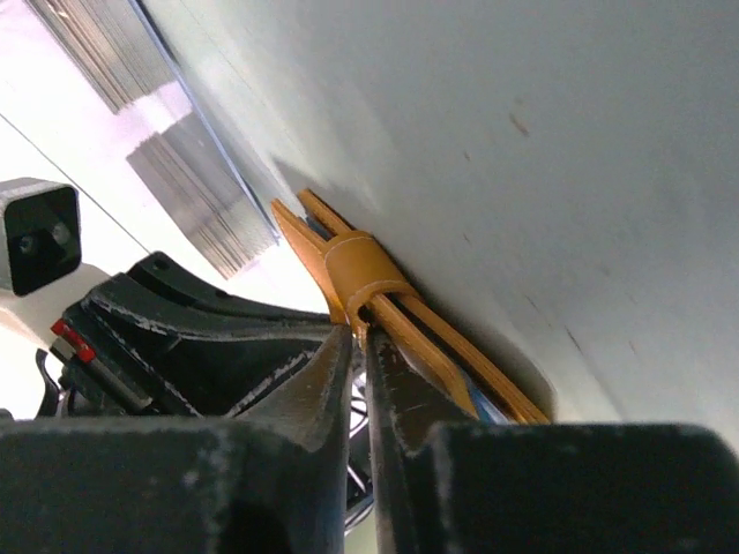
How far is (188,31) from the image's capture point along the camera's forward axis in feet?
0.49

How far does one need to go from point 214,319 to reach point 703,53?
198 millimetres

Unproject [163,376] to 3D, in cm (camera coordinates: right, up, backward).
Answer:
(-8.6, -4.2, -20.4)

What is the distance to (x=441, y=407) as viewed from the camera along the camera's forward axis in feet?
0.28

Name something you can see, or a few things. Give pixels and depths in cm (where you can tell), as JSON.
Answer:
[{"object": "blue card", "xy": [482, 404]}, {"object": "clasp strap", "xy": [356, 270], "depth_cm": 13.4}]

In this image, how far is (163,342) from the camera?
0.20 metres

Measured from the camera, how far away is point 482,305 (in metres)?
0.10

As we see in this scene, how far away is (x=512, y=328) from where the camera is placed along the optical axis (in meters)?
0.10

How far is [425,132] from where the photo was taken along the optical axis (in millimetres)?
73

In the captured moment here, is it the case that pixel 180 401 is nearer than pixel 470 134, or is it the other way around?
pixel 470 134

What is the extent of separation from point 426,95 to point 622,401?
0.06 m

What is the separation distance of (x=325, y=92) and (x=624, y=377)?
7.0 cm

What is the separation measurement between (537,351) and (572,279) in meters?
0.03

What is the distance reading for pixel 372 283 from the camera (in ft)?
0.43

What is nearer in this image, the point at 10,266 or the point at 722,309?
the point at 722,309

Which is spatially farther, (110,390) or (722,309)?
(110,390)

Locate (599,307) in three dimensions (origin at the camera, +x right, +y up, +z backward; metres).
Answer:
(0.030, -0.004, -0.065)

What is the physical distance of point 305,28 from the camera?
8.2cm
